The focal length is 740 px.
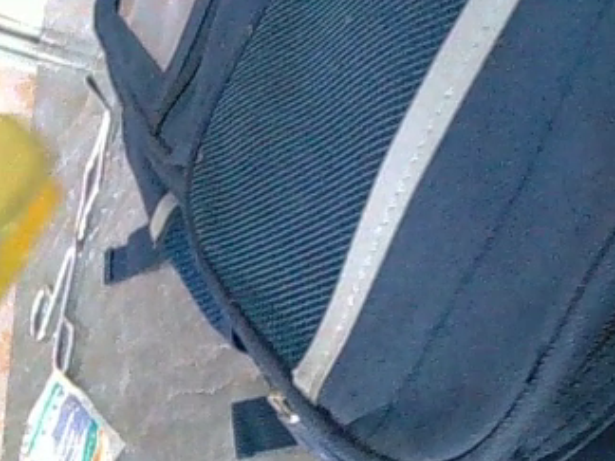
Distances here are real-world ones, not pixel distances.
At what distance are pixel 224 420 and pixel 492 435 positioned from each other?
0.918 feet

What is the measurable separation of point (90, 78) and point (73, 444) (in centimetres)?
29.1

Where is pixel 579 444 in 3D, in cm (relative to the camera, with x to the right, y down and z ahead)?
(5.7, 4.5, 15.1)

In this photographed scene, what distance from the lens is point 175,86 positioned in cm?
30.4

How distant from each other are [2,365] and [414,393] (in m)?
0.703

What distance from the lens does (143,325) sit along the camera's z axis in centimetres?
49.9

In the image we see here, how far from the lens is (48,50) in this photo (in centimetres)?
75.8

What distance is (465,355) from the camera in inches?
5.80

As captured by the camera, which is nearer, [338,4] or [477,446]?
[477,446]

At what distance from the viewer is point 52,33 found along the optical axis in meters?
0.761

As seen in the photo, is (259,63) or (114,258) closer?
(259,63)

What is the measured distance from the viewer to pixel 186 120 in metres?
0.287

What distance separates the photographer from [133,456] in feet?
1.571

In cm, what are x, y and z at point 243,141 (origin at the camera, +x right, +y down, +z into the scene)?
(-1.8, -2.6, 22.3)

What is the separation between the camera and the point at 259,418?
37.1 cm

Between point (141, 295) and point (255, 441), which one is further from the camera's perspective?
point (141, 295)

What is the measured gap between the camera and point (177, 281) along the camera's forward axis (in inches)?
18.51

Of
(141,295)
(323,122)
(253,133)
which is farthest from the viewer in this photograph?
(141,295)

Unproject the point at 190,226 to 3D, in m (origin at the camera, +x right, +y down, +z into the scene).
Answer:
(-0.036, -0.001, 0.242)

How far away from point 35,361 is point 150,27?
392 mm

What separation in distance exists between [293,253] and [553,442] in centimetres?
8.0

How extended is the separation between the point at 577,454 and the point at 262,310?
0.089 metres

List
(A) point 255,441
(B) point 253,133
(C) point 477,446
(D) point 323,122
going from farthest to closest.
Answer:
(A) point 255,441, (B) point 253,133, (D) point 323,122, (C) point 477,446
